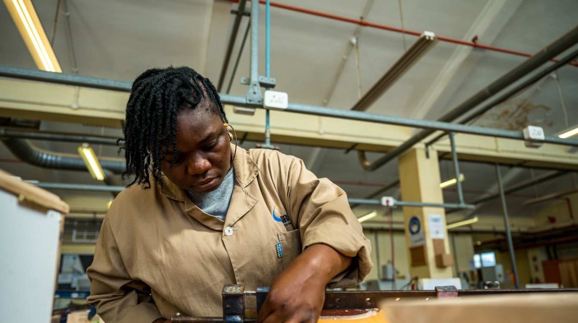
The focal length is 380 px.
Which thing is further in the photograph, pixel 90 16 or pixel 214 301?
pixel 90 16

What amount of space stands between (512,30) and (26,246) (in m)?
5.78

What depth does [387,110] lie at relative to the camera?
5695mm

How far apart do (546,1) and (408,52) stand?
283 cm

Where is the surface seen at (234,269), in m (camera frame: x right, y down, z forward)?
(-0.14, 0.27, 0.94)

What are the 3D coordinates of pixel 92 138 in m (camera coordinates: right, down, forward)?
(-2.58, -0.31, 4.93)

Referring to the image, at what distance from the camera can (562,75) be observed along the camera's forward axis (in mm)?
5520

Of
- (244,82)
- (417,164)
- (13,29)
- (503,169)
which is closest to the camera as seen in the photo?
(244,82)

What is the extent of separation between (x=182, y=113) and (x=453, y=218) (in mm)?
14381

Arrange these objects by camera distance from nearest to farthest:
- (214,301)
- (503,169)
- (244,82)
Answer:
1. (214,301)
2. (244,82)
3. (503,169)

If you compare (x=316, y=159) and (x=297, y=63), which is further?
(x=316, y=159)

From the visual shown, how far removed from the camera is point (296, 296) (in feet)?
2.26

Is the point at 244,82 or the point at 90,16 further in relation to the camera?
the point at 90,16

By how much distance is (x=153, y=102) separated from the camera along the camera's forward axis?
0.97 meters

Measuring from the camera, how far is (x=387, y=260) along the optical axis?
12789mm

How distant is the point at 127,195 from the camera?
1097 millimetres

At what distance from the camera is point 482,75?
5.40 metres

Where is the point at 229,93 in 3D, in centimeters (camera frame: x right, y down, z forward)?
(-79, -91, 498)

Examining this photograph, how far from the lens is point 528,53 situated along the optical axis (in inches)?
199

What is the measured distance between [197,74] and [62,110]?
14.7 feet

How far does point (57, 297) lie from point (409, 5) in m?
6.78

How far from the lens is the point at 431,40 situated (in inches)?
114

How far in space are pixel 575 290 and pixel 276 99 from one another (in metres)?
1.65
